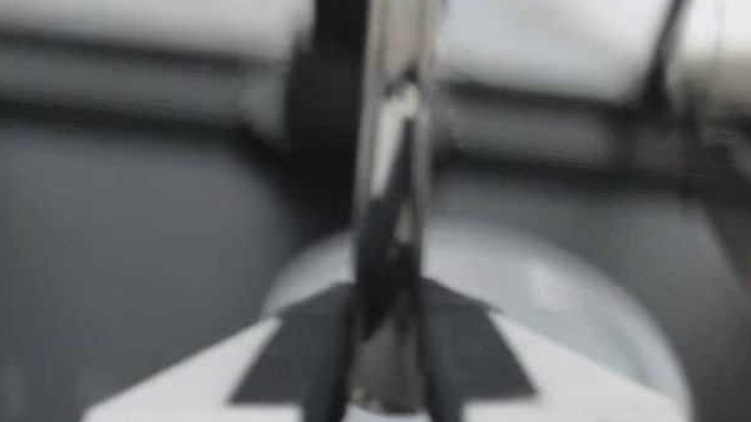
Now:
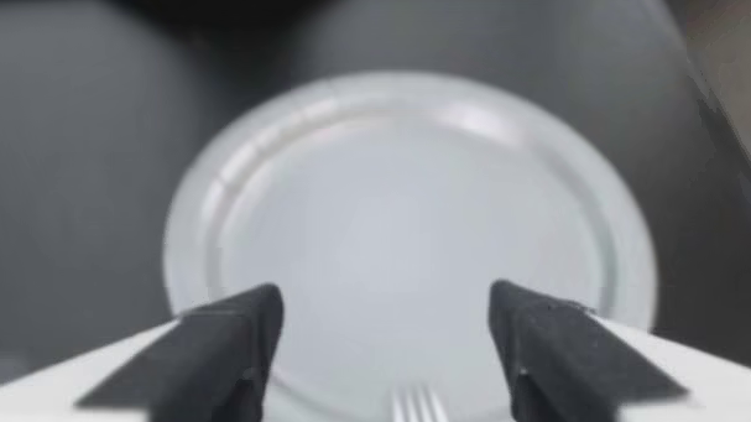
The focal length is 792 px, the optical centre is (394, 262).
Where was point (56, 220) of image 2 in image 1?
[175, 313]
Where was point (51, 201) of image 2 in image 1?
[173, 297]
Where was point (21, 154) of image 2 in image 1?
[154, 257]
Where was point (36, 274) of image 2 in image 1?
[151, 351]
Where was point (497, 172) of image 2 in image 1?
[560, 341]
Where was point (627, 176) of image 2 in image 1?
[675, 364]
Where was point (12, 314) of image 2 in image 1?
[126, 380]
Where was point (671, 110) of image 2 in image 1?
[715, 319]
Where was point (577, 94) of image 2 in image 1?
[633, 292]
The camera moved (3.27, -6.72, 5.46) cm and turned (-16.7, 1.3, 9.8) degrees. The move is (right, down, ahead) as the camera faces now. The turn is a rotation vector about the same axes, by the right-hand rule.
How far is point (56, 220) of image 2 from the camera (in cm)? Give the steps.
Match in image 1: (175, 313)
Lens distortion: small
Corrected for the turn = (175, 313) rotated by (16.7, -1.3, -9.8) degrees = (144, 119)
Shift in y = 119 - 220 = -101 px
Pixels from centre = 119 - 262 = -143 px
Depth = (focal length * move down - pixels from centre * move ahead) / shift = (792 * (-6.72) - (-143) * 5.46) / (-101) = (-5322.24 - (-780.78)) / (-101) = -4541.46 / (-101) = 45.0 cm
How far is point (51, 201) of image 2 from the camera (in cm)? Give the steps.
Match in image 1: (173, 297)
Lens distortion: small
Corrected for the turn = (173, 297) rotated by (16.7, -1.3, -9.8) degrees = (137, 103)
Shift in y = 103 - 201 = -98 px
Pixels from centre = 103 - 262 = -159 px
Depth = (focal length * move down - pixels from centre * move ahead) / shift = (792 * (-6.72) - (-159) * 5.46) / (-98) = (-5322.24 - (-868.14)) / (-98) = -4454.1 / (-98) = 45.5 cm
